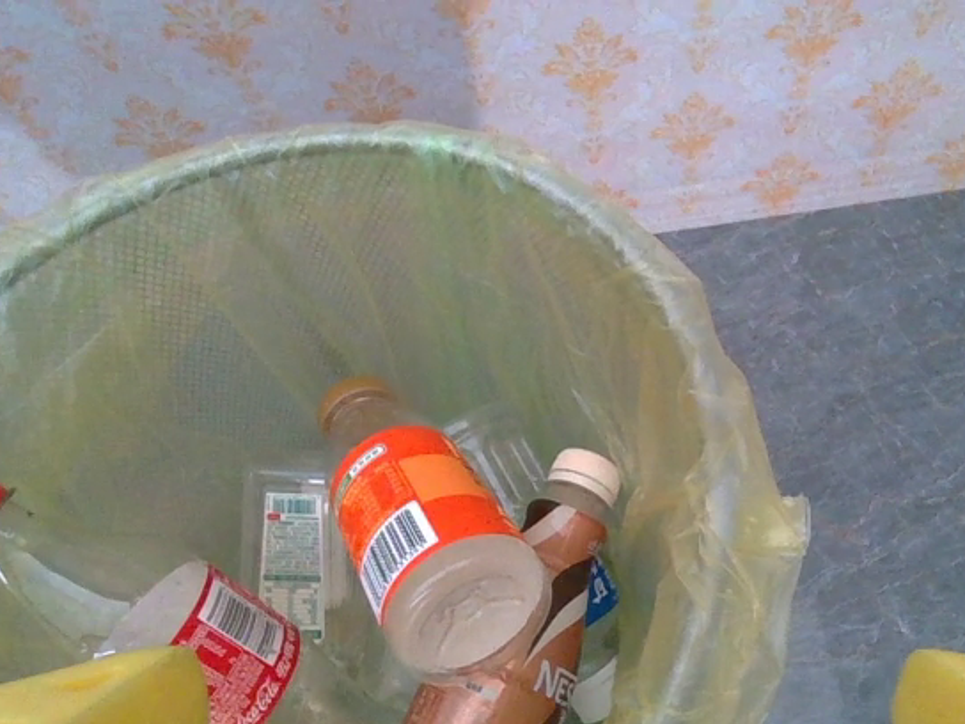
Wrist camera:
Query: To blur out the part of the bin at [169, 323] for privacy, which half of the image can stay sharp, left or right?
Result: right
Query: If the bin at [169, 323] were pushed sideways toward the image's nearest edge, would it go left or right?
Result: left
